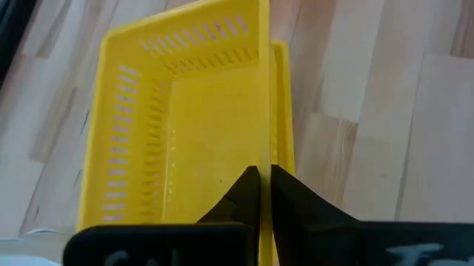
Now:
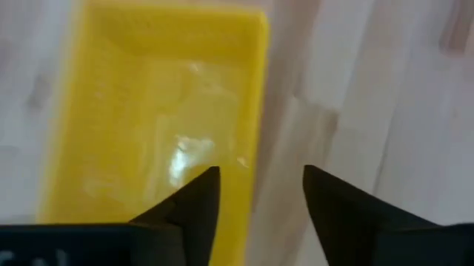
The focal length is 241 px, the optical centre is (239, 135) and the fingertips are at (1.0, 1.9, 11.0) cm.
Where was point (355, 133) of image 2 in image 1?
[375, 139]
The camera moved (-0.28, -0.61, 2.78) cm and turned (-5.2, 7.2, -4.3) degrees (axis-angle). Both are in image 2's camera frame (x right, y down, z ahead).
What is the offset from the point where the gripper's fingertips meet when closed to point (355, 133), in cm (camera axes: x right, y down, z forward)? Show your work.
Same point in image 1: (375, 139)
Lens distortion: small
Corrected for the turn = (375, 139) rotated by (5.2, -7.2, 4.3) degrees = (338, 126)
Parallax in x = 338 - 355 = -17 px
Pixels from centre = 338 - 239 = 99 px
Depth = (focal length × move right - pixels from centre × move ahead) / parallax = (241 × (-0.28) - 99 × 2.78) / (-17) = (-67.48 - 275.22) / (-17) = -342.7 / (-17) = 20.2 cm
Right of the camera = (x - centre x) × depth / focal length = (355 - 239) × 20.2 / 241 = 9.7 cm
Down from the camera = (y - centre y) × depth / focal length = (133 - 135) × 20.2 / 241 = -0.2 cm
From the fingertips = (right, down, depth) - fingertips = (9.7, -0.2, 20.2) - (1.0, 1.9, 11.0) = (8.7, -2.1, 9.2) cm
Between the fingers? no
